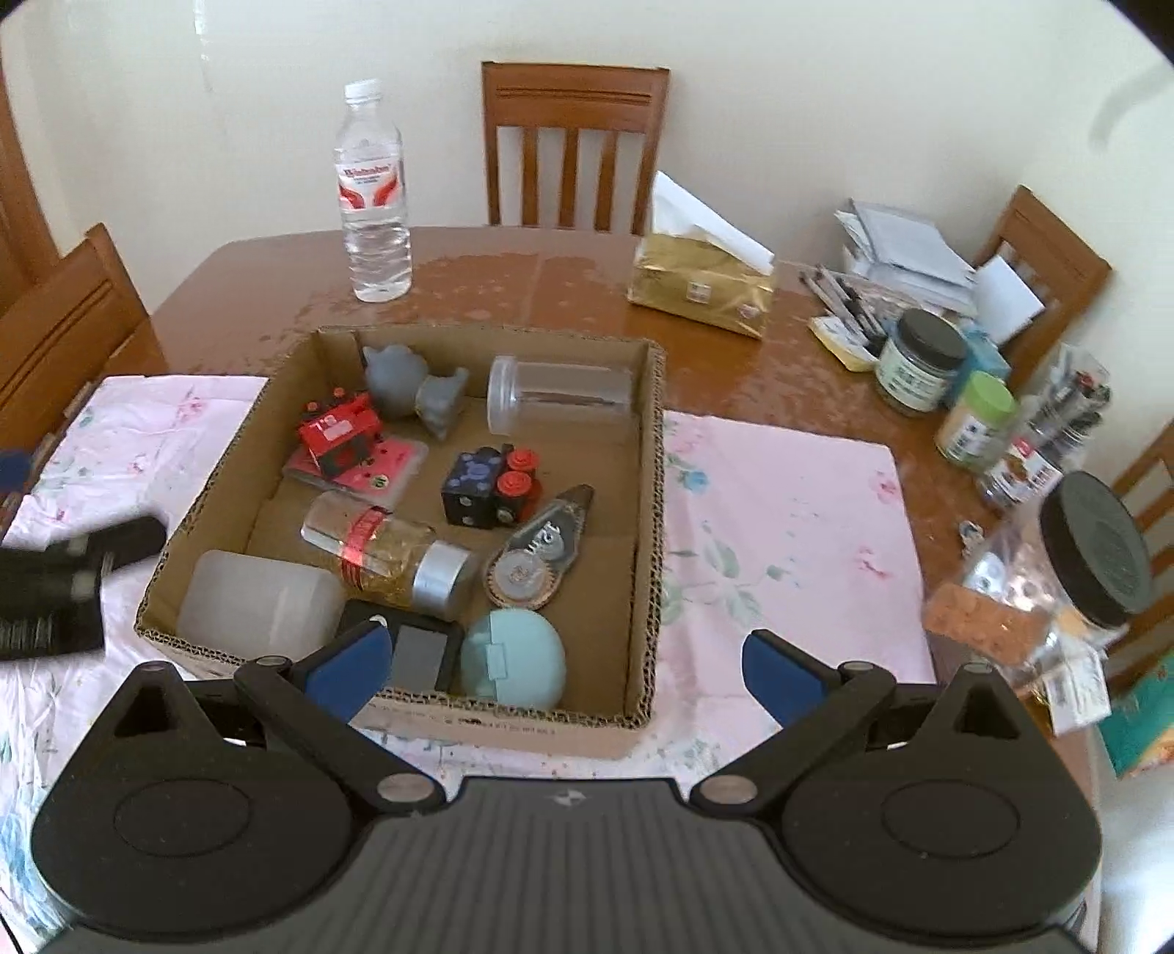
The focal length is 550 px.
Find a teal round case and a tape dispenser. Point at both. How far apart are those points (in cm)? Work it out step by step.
Teal round case: at (513, 657), depth ≈ 25.3 cm
Tape dispenser: at (539, 551), depth ≈ 29.5 cm
Difference across the image ≈ 4.8 cm
Depth difference = 29.5 - 25.3 = 4.2 cm
Straight-line distance = sqrt(difference across the image^2 + depth difference^2) = sqrt(4.8^2 + 4.2^2) = 6.4 cm
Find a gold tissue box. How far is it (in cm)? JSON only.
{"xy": [700, 282], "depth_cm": 45.1}
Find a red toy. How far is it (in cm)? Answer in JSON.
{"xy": [338, 434], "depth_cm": 31.2}
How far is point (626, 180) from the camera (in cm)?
105.0
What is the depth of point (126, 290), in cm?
47.2
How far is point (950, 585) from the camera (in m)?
0.30
